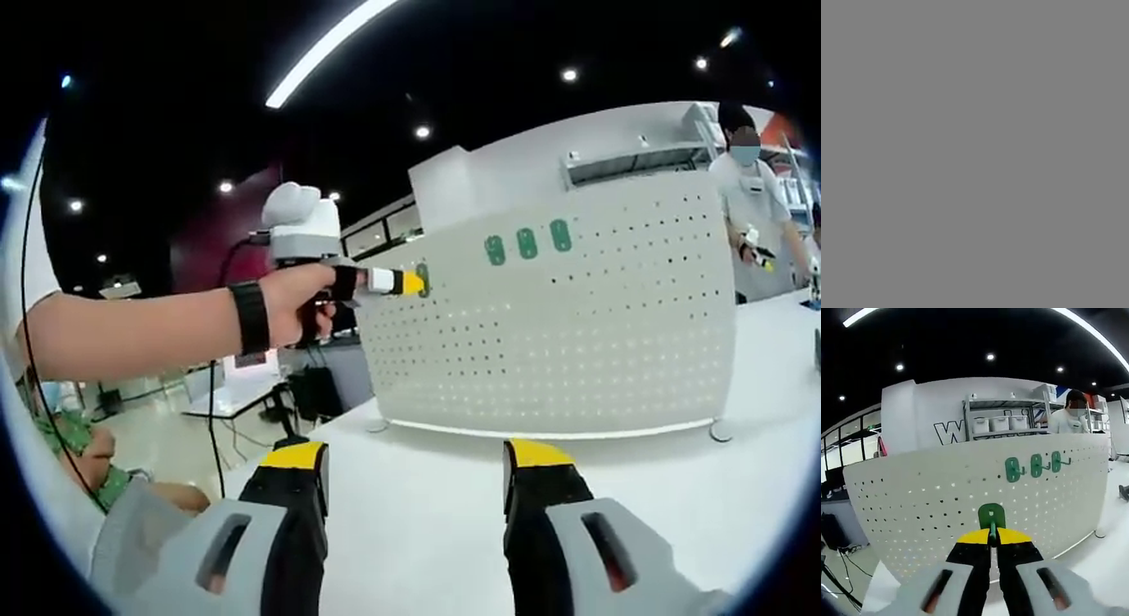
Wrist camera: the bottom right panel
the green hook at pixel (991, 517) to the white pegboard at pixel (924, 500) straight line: 14 cm.
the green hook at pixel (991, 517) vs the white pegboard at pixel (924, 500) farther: The white pegboard.
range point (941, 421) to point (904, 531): 249 cm.
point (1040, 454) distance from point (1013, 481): 7 cm.
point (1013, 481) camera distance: 23 cm.
